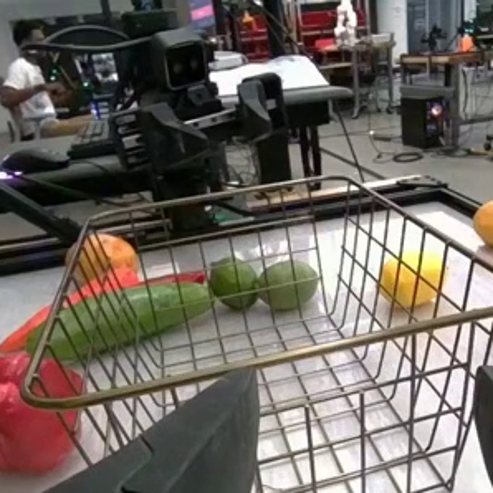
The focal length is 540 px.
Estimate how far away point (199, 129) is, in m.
0.545
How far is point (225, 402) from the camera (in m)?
0.088
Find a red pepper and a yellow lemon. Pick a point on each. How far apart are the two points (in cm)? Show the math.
Red pepper: pixel (10, 435), depth ≈ 31.2 cm
Yellow lemon: pixel (397, 275), depth ≈ 48.3 cm
Gap across the image ≈ 27.0 cm
Depth gap = 48.3 − 31.2 = 17.1 cm
Total distance = √(gap across the image² + depth gap²) = √(27.0² + 17.1²) = 32.0 cm
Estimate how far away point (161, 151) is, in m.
0.520
